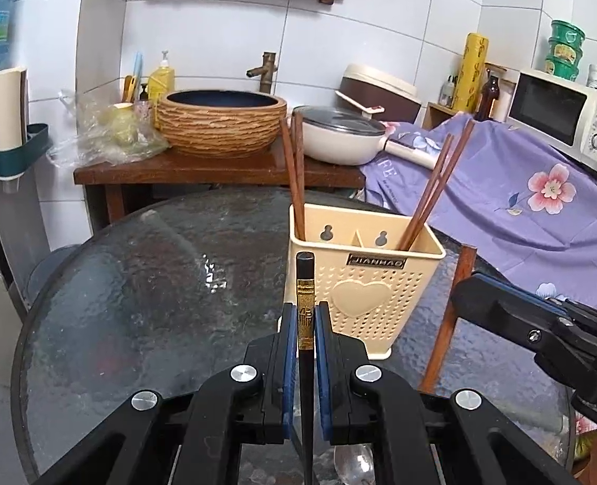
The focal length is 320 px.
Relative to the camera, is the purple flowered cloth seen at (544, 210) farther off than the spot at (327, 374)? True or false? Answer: true
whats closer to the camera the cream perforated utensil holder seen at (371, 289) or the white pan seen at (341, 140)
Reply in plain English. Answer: That's the cream perforated utensil holder.
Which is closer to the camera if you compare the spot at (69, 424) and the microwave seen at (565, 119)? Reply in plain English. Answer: It's the spot at (69, 424).
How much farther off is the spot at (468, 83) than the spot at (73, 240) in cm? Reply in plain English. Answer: Estimated 23.7 cm.
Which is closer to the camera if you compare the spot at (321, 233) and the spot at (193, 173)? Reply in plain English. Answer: The closer one is the spot at (321, 233).
